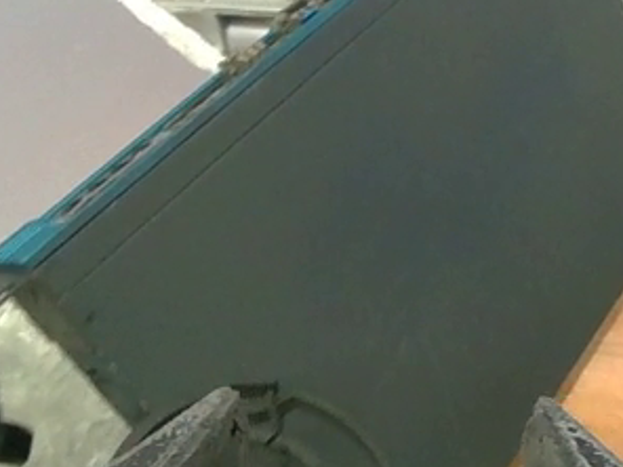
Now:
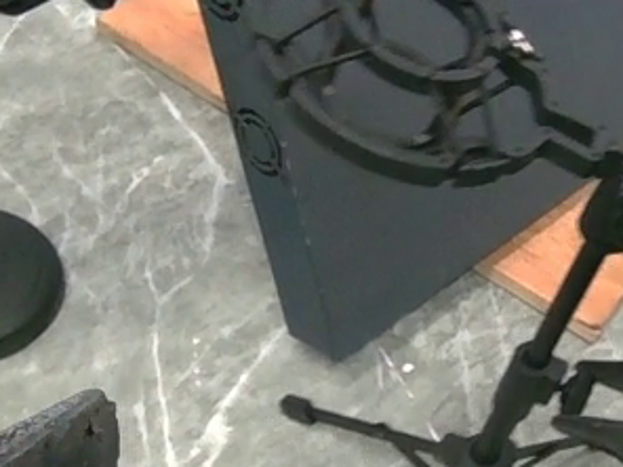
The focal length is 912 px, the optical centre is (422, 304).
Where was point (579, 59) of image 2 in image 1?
[527, 259]
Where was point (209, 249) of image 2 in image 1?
out of view
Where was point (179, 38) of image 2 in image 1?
hidden
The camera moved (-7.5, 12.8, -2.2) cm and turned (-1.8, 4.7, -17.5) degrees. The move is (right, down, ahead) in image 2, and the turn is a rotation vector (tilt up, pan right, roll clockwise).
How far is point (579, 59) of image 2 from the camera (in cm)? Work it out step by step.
Match in image 1: (527, 259)
Lens distortion: small
With the camera's turn undone = (527, 259) rotated by (1.8, -4.7, 17.5) degrees = (466, 253)
Parallax in y = 253 − 59 = 194 px
Pixels from centre = 253 − 304 = -51 px
Depth = (focal length × move down − pixels from centre × move ahead) / parallax = (912 × 12.8 − (-51) × (-2.2)) / 194 = (11673.6 − 112.2) / 194 = 11561.4 / 194 = 59.6 cm
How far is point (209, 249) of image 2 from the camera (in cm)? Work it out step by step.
Match in image 1: out of view, so can't triangulate
Depth by eye ≈ 58.5 cm
